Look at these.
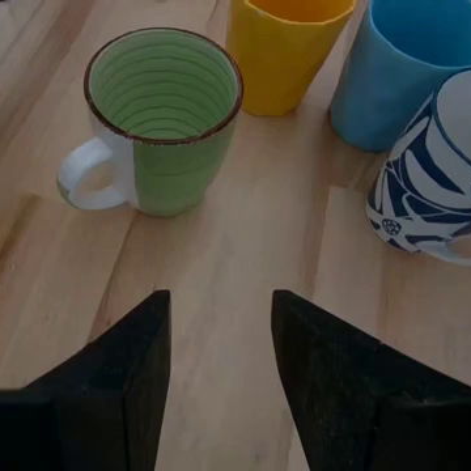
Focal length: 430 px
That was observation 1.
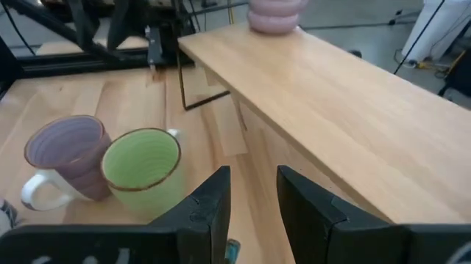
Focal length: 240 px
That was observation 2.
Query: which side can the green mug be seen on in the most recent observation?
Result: left
